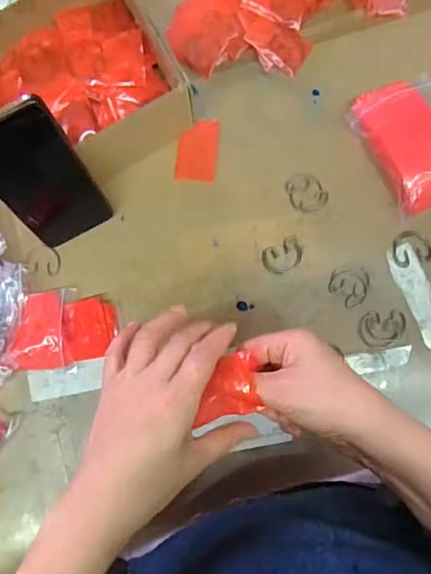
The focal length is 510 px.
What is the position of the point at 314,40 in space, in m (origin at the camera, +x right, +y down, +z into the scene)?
(0.099, -0.249, 0.537)

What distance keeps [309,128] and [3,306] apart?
0.35 metres

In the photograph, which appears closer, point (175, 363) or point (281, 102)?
point (175, 363)

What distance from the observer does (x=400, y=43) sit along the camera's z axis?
537 mm

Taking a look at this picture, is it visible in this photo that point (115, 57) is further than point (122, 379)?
Yes

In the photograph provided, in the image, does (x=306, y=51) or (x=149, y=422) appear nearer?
(x=149, y=422)

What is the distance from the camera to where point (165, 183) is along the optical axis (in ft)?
1.73

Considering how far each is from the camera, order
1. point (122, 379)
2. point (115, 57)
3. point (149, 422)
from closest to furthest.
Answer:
point (149, 422), point (122, 379), point (115, 57)

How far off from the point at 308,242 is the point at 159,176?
0.17 m

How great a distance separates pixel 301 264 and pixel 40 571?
35.6 centimetres

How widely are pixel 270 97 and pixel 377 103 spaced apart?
0.342 feet

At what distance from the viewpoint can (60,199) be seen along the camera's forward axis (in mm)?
481

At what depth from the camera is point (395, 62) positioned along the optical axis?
0.54 metres

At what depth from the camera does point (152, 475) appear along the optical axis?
0.31 metres

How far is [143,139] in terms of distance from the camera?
1.695 ft

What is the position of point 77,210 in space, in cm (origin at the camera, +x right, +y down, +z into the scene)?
(-13.6, -7.4, 49.7)

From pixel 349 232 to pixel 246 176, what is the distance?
0.385ft

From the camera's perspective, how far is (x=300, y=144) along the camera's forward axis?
531 millimetres

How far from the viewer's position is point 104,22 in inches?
19.82

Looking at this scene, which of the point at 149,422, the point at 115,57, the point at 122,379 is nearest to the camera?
the point at 149,422

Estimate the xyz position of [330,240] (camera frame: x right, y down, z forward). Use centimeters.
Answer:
(11.4, -4.6, 52.1)

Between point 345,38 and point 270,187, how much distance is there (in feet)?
0.56

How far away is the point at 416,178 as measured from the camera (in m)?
0.50
